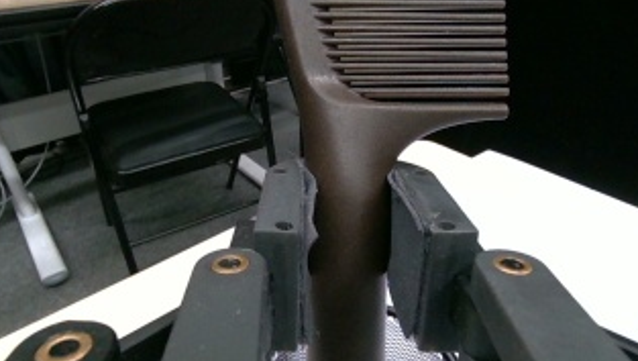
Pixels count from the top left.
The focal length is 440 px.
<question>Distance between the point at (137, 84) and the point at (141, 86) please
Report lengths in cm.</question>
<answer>~1.4 cm</answer>
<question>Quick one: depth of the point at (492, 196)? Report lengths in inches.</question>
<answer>Somewhere near 18.8 in.</answer>
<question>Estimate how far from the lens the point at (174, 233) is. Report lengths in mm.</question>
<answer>The camera is 1364 mm from the point at (174, 233).</answer>
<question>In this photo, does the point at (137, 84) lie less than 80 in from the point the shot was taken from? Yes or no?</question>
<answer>yes</answer>
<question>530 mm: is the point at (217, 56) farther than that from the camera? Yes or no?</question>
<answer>yes</answer>
